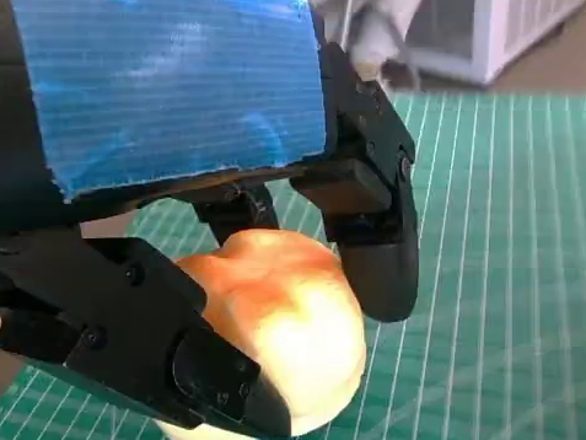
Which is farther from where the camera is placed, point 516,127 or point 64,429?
point 516,127

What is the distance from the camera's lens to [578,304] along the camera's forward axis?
178mm

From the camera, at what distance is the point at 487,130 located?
0.27m

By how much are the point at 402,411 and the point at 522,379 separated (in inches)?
1.72

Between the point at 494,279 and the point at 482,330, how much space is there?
1.02 inches

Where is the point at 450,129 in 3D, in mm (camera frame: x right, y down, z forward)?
(91, -52, 273)

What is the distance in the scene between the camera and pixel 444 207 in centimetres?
23.0

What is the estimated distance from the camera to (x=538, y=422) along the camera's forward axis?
0.15 m

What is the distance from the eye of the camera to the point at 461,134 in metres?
0.27

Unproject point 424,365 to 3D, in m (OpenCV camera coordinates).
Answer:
(0.048, 0.054, 0.173)

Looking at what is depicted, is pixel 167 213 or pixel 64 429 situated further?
pixel 167 213

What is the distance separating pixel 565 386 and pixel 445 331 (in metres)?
0.04

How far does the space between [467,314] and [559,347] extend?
35 mm

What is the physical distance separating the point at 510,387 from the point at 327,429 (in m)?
0.07

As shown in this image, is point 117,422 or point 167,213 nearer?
point 117,422

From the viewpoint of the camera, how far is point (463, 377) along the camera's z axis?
0.547 ft

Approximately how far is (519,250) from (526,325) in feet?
0.13

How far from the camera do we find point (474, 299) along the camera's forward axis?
0.621 feet

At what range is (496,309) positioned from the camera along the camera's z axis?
184 mm

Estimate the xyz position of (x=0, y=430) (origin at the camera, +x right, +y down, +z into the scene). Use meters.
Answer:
(-0.115, 0.083, 0.194)

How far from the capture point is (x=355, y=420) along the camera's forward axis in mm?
165
